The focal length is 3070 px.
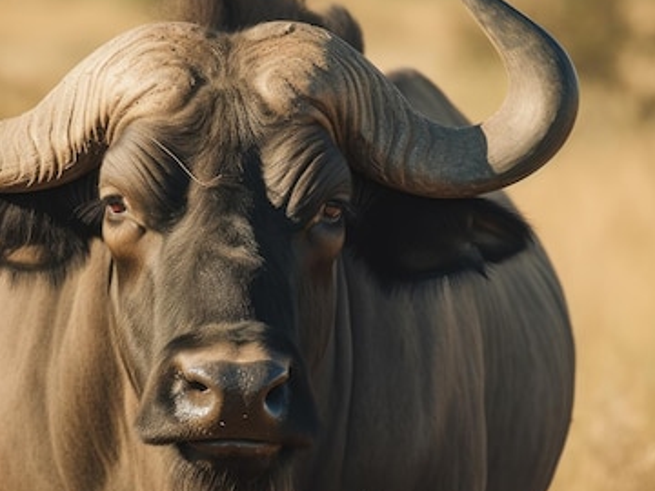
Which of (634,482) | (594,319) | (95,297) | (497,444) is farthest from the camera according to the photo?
(594,319)

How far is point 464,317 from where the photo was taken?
36.6 feet

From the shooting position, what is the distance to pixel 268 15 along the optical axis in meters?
10.1

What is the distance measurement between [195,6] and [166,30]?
79 centimetres

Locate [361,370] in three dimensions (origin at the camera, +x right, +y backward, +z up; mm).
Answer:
(108, -9838, -399)

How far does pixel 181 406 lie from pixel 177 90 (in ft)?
4.35

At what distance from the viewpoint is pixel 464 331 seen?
11.0 m

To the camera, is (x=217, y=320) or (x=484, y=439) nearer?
(x=217, y=320)

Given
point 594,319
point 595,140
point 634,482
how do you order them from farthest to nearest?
point 595,140 > point 594,319 > point 634,482

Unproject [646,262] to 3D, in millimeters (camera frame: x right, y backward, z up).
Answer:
(2315, -22356, -125)

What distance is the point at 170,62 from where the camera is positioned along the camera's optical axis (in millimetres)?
8972

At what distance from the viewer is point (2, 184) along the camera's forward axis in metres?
9.30

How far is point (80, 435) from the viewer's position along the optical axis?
9.80 meters

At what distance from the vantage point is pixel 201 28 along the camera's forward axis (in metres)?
9.37

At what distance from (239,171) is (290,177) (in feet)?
0.48

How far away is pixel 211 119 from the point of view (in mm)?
8781

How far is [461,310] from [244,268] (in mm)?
3032

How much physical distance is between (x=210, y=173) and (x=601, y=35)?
27.3 m

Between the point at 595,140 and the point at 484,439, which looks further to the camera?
the point at 595,140

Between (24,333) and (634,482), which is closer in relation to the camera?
(24,333)

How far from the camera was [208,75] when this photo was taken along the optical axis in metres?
8.98

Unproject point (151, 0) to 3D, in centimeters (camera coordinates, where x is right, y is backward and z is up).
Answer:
(-61, -1065, 85)

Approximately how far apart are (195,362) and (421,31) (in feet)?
173
